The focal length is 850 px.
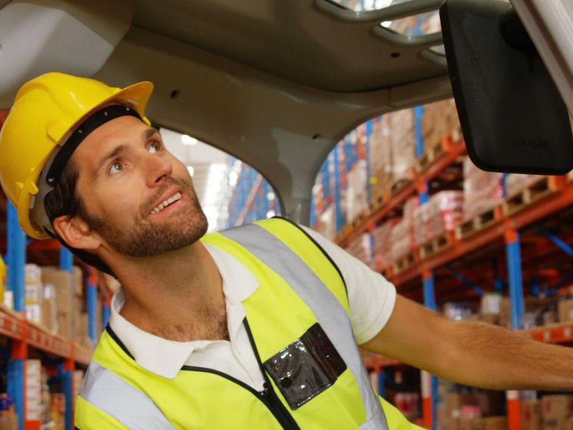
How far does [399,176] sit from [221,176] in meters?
21.2

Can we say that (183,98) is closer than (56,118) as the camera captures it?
No

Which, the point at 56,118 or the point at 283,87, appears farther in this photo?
the point at 283,87

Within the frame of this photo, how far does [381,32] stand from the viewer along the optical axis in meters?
2.19

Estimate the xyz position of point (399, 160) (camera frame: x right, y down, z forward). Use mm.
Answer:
(1195, -579, 8990)

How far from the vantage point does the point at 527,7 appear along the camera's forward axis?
1.19 m

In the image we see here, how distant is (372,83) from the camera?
249 cm

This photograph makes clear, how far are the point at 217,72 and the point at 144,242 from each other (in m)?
0.61

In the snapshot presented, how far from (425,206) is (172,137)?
692 inches

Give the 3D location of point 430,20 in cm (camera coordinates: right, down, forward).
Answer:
(48, -65, 283)

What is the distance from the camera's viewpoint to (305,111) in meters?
2.54

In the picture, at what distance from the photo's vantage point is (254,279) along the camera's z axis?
79.5 inches

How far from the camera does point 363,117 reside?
2623 mm

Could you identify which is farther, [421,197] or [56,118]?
[421,197]

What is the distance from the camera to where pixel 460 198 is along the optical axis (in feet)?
25.3

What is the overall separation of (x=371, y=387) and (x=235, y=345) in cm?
35

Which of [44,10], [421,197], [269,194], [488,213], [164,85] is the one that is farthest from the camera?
[269,194]

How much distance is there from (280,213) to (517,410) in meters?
4.19

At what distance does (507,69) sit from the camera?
1275 mm

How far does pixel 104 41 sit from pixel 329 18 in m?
0.58

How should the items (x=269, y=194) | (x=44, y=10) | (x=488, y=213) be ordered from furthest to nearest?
(x=269, y=194) → (x=488, y=213) → (x=44, y=10)

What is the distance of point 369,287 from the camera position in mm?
2108

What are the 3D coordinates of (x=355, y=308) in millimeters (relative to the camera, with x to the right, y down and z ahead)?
(169, 230, 2083)
